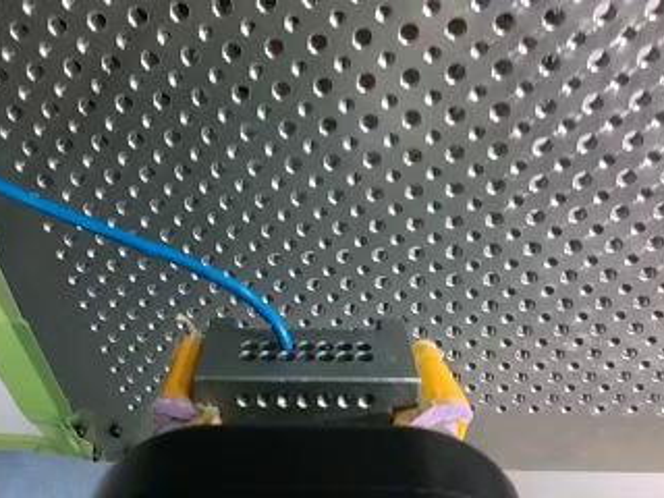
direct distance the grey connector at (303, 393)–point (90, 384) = 14.7 inches
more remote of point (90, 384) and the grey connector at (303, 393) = point (90, 384)
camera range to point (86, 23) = 11.3 inches
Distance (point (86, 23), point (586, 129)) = 9.3 inches
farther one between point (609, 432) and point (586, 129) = point (609, 432)
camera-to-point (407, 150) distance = 12.3 inches
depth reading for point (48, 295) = 15.4 inches
